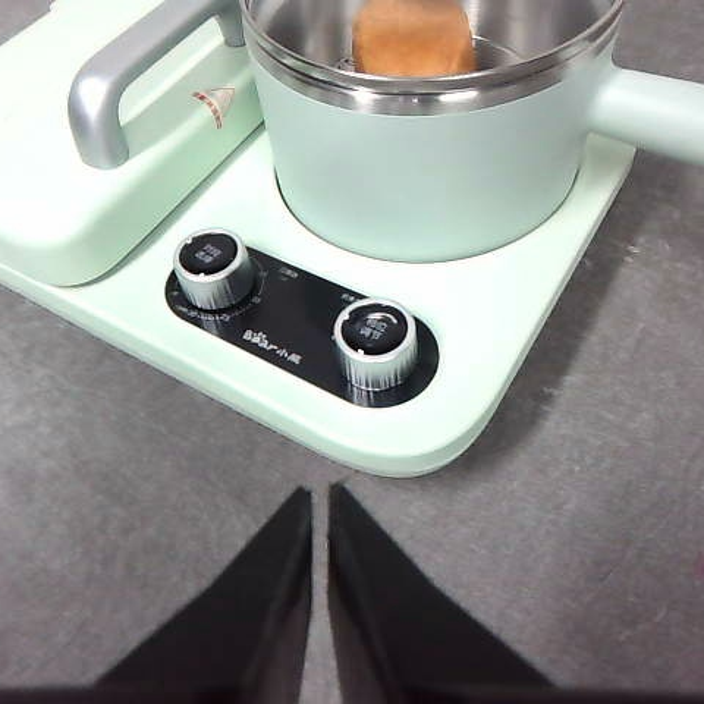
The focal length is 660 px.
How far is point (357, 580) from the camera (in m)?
0.09
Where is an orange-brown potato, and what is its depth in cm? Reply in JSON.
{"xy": [404, 37], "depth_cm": 26.9}
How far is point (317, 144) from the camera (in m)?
0.27
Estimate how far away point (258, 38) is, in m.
0.26
